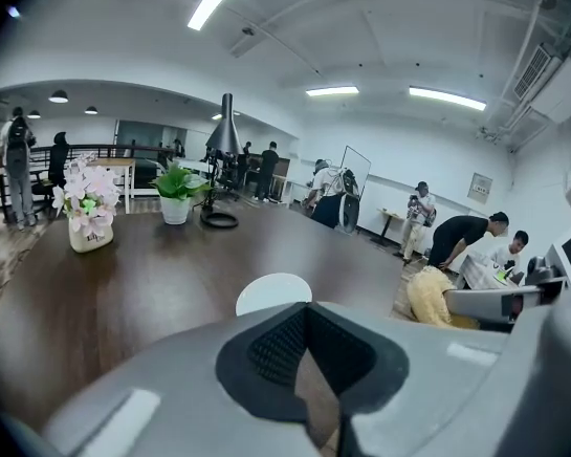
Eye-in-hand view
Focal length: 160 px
Could you figure out which of the surface at <179, 172> and the surface at <309, 127> is farther away?
Answer:
the surface at <309, 127>
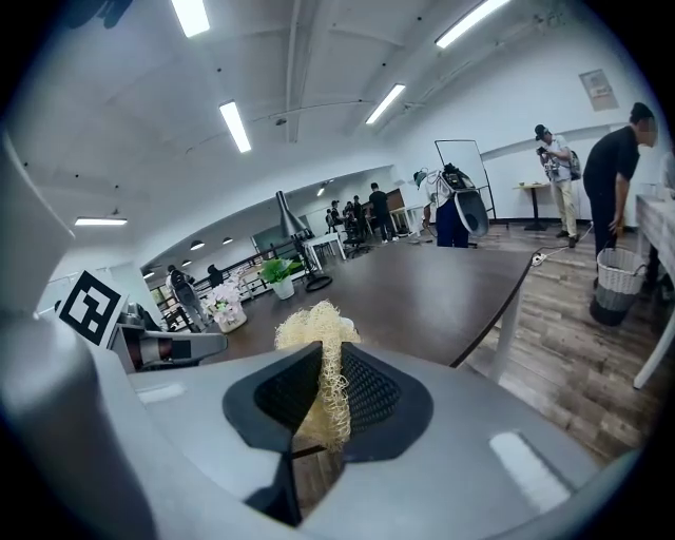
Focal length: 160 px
Could you figure out which of the surface at <288, 135> and the sponge located at <317, 322> is farther away?
Answer:
the surface at <288, 135>
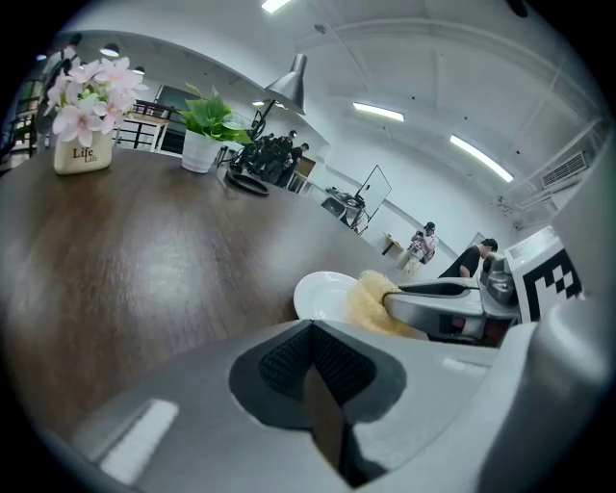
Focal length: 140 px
Could you figure out which of the scrubber located at <371, 302> and the plate located at <322, 293> is farther away?
Answer:
the plate
